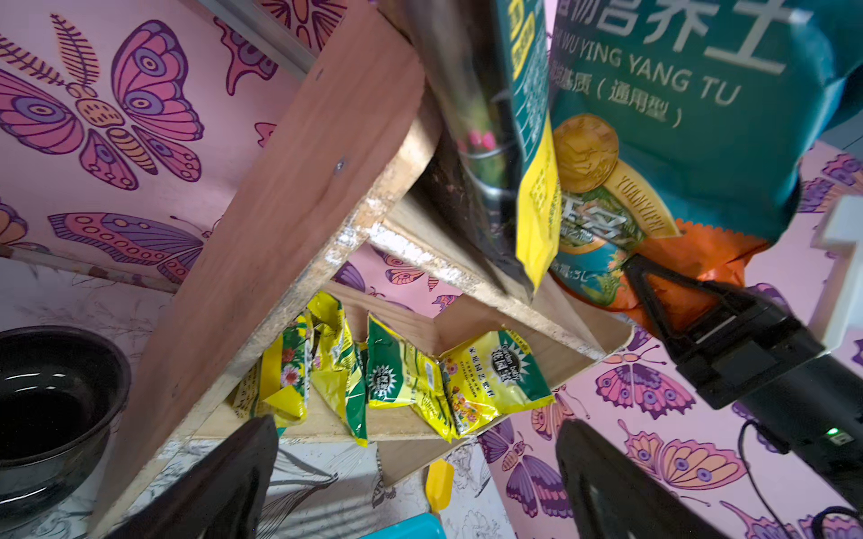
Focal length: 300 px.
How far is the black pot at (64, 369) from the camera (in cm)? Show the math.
True span: about 12.9 cm
Opposite edges: (64, 326), (64, 498)
Span in pixels = 498 - 326 = 172 px
Depth = focal length * true span / span in pixels = 300 * 12.9 / 172 = 22.5 cm
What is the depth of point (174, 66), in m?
0.33
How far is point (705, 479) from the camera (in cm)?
56.6
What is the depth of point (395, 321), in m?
0.48
